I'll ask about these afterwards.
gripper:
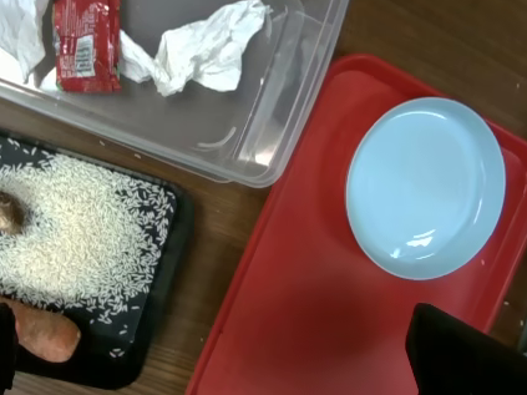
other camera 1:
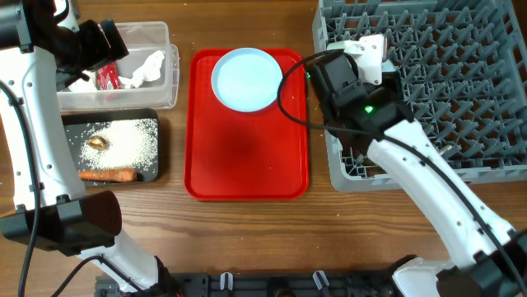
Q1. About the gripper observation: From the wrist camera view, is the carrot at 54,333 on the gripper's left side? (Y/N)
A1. Y

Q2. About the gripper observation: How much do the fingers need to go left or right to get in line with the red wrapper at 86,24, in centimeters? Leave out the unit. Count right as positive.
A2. -10.4

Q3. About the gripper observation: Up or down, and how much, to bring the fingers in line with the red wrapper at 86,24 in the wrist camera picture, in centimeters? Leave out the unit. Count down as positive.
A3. -4.3

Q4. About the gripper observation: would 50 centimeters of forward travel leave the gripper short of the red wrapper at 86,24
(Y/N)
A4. N

